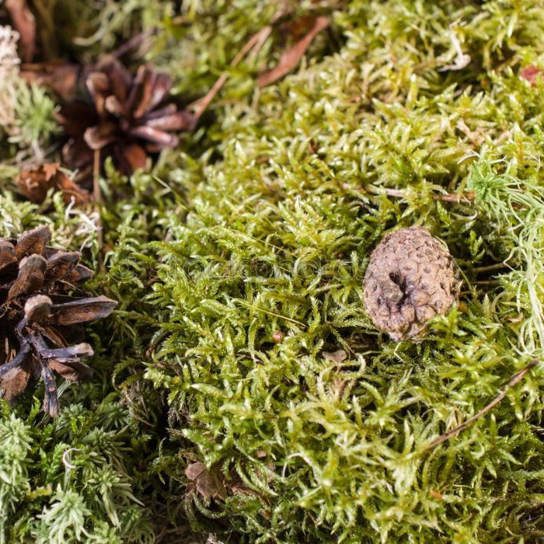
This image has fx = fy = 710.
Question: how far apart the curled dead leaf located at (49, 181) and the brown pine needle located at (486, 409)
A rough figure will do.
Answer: 4 inches

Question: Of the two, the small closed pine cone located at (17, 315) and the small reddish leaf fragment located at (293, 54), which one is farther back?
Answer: the small reddish leaf fragment

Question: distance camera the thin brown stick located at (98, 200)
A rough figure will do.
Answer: 7 inches

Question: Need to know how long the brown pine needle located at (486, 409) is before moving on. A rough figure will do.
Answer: 1 inch

